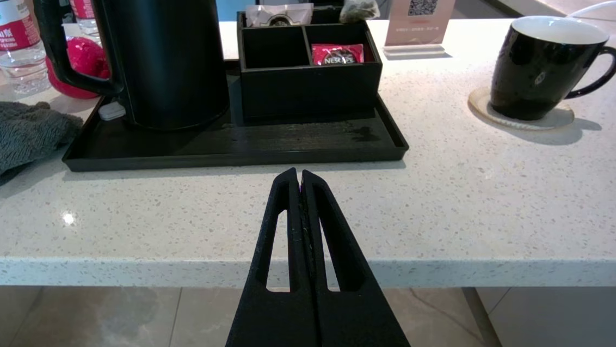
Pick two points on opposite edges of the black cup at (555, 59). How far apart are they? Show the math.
Actual span ~ 13.4 cm
Endpoints: (517, 127), (579, 20)
Span in the image = sqrt((579 - 517)**2 + (127 - 20)**2) = 124 px
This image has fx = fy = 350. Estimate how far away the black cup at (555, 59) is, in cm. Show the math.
Depth = focal length * actual span / span in the image = 350 * 13.4 / 124 = 37.8 cm
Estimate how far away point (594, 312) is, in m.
0.669
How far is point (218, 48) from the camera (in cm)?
39.8
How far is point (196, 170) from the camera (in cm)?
36.3
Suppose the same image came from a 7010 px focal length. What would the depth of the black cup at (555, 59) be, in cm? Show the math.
Depth = focal length * actual span / span in the image = 7010 * 13.4 / 124 = 757.5 cm
